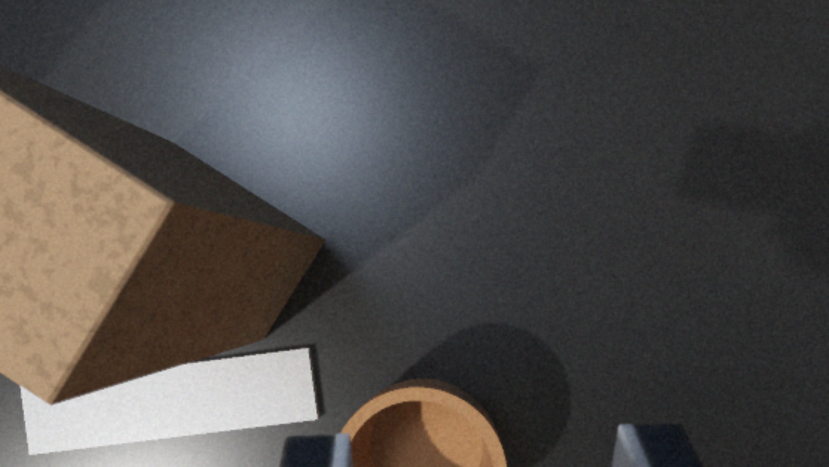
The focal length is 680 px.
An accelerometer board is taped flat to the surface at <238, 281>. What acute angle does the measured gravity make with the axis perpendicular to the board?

90 degrees

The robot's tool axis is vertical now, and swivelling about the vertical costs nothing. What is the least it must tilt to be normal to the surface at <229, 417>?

0 degrees

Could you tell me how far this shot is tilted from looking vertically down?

6 degrees

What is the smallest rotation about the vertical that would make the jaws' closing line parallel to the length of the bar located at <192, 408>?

6 degrees

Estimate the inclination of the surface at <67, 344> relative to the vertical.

90 degrees

